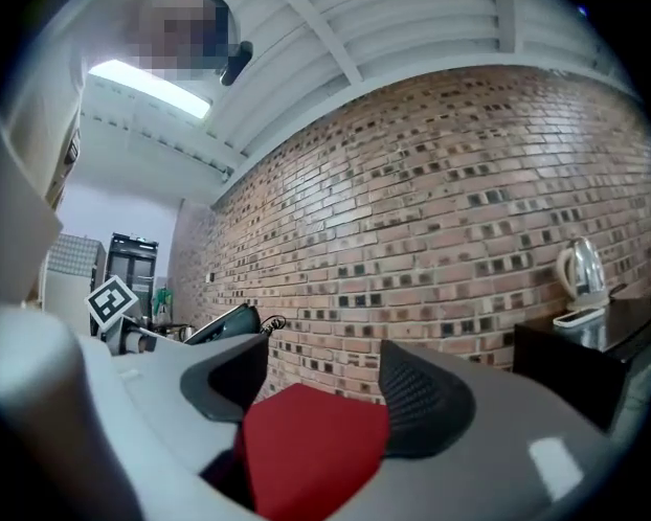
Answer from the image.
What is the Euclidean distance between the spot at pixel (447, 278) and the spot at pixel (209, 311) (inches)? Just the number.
70.8

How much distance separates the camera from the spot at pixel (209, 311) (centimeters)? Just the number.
127.7

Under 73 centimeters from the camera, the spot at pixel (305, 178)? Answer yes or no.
No

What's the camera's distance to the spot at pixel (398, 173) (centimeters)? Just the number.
66.6

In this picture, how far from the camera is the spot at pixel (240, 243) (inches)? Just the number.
45.3

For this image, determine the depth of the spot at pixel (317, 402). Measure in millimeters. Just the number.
590

